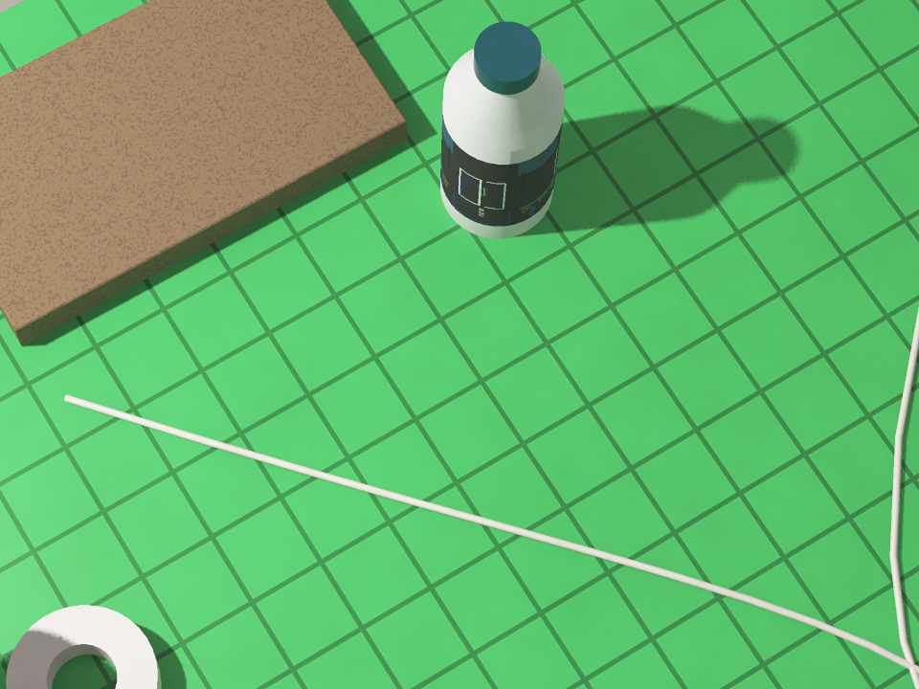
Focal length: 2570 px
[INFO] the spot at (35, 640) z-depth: 1.17 m
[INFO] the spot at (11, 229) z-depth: 1.24 m
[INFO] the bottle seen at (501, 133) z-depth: 1.16 m
